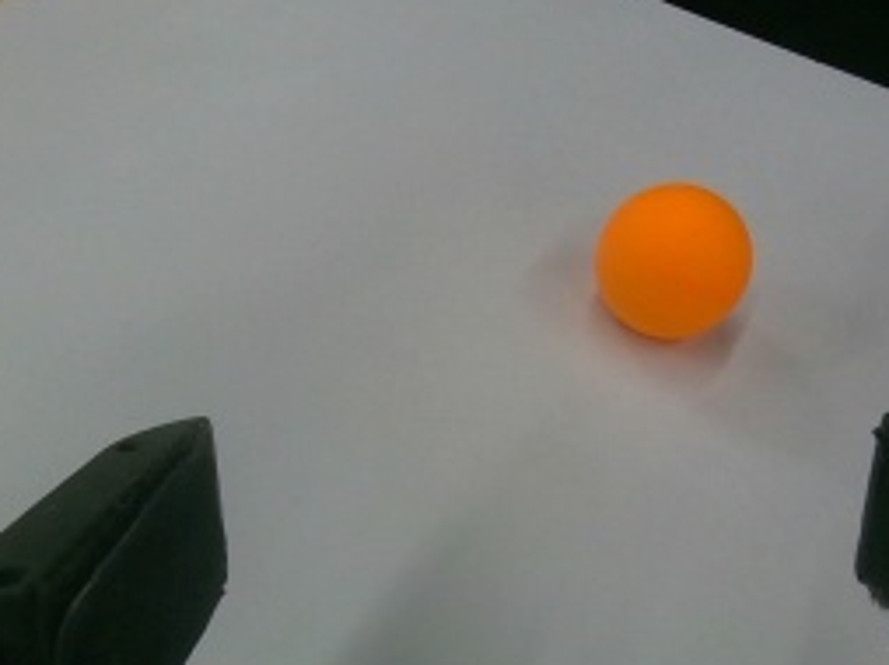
the orange ball near (673, 264) aperture needed:
0.037 m
camera range to the orange ball near (673, 264):
0.185 m
